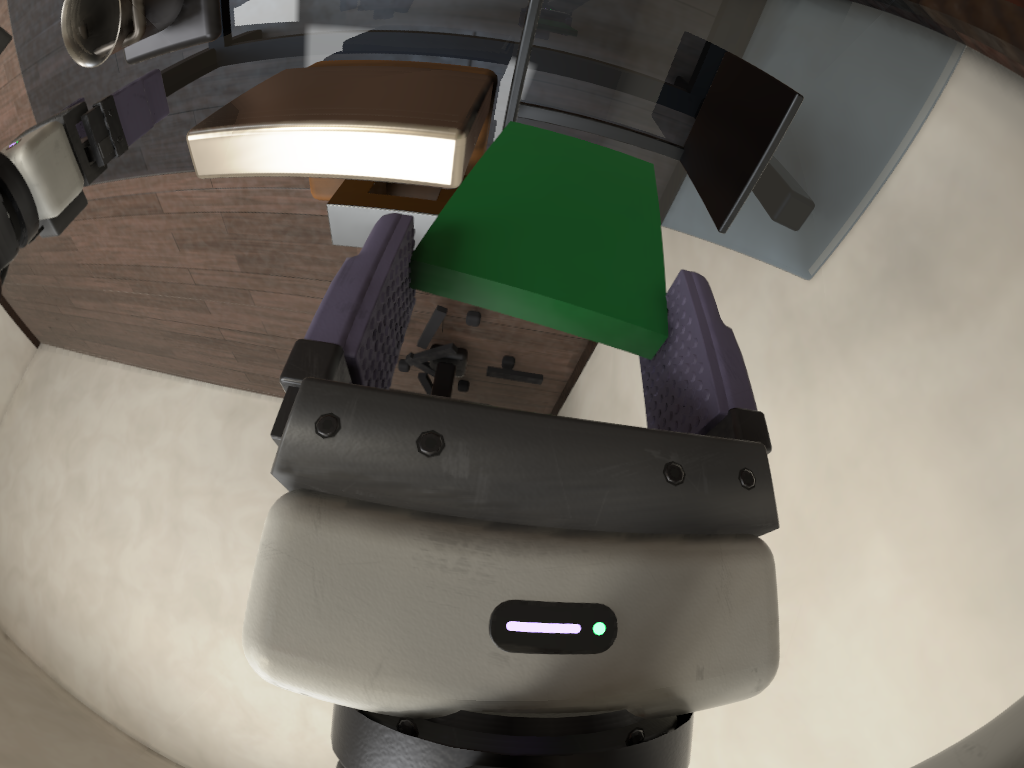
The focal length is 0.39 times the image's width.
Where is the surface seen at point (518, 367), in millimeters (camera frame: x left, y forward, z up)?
(-36, 2259, 92)

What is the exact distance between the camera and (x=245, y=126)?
211 mm

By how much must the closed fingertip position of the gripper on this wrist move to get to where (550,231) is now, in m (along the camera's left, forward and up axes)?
(-0.004, 0.004, 0.019)

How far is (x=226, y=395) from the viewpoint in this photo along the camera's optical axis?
2703mm

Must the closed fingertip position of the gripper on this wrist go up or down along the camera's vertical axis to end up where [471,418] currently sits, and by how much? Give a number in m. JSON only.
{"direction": "down", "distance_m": 0.038}

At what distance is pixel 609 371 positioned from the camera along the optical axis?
1678 millimetres

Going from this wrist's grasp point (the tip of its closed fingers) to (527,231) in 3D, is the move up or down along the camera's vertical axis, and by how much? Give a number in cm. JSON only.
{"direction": "up", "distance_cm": 1.8}

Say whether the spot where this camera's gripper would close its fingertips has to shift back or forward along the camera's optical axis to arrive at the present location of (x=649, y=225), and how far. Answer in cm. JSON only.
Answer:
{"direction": "forward", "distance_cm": 1.9}

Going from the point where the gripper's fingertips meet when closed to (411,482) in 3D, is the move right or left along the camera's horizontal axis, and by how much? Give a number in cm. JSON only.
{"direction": "left", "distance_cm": 2.5}

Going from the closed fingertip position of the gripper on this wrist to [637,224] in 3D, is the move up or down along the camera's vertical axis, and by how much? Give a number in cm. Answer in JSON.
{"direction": "up", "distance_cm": 3.0}

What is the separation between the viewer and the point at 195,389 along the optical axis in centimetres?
266.1

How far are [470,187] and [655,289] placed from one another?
77 millimetres

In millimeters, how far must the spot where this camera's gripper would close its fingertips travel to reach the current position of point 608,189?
67

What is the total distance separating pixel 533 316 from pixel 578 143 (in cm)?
12.3

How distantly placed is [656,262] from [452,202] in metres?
0.075

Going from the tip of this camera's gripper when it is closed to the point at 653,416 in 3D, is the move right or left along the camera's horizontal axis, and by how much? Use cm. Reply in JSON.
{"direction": "right", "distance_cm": 3.5}

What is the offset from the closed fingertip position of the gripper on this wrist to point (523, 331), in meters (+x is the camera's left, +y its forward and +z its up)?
(-0.048, 1.872, 0.229)

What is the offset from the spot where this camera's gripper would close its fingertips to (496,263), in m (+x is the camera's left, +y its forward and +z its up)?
(0.014, -0.010, 0.003)

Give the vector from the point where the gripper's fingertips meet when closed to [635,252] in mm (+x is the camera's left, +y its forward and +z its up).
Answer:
(-34, 7, 14)

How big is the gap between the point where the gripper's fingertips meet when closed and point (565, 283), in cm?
1.2
